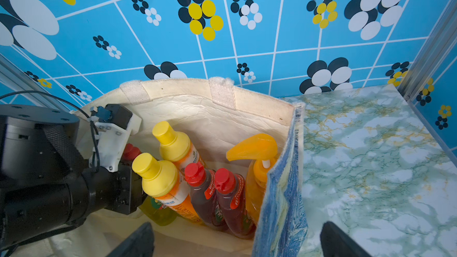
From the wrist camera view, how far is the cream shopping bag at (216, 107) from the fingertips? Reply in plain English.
About 0.167 metres.
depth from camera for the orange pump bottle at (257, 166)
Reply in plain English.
Its depth is about 0.216 metres.
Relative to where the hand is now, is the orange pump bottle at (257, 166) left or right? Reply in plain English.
That's right.
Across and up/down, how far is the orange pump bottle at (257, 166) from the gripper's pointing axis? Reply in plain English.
Move the gripper 0.029 metres to the right and 0.043 metres down.
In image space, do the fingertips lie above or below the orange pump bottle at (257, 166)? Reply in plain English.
In the photo, the fingertips are below the orange pump bottle at (257, 166).
